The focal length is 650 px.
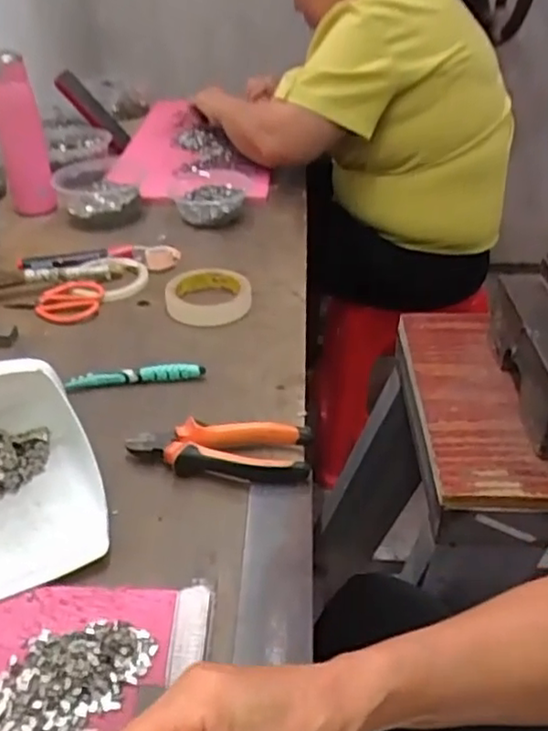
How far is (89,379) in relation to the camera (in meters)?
0.62

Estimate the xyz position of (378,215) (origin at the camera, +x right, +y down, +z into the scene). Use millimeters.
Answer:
(184, -264, 1152)

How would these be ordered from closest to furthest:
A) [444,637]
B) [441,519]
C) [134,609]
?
[444,637]
[134,609]
[441,519]

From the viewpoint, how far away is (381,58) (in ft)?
3.35

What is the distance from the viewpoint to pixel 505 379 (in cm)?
69.8

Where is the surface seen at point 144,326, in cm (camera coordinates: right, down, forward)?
(-14.6, -4.4, 73.4)

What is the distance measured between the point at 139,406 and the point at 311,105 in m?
0.63

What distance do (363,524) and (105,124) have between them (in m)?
0.80

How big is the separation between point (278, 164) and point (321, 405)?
1.933 feet

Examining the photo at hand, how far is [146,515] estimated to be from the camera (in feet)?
1.66

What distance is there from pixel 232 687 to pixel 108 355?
46.6 cm

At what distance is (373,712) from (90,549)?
227mm

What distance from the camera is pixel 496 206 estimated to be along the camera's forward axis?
1.16 meters

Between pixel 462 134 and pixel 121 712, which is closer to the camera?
pixel 121 712

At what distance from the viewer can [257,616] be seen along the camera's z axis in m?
0.43

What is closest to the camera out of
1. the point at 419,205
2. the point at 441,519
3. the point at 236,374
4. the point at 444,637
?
the point at 444,637

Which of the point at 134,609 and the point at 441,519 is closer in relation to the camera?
the point at 134,609

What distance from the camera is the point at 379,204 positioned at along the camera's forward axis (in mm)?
1139

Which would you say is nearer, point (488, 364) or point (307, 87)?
point (488, 364)

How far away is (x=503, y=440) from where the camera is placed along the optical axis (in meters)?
0.62

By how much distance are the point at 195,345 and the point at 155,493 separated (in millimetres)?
213

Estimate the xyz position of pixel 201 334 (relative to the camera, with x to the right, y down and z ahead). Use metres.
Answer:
(-0.079, -0.033, 0.708)

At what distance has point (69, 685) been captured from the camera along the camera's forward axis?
37.6cm
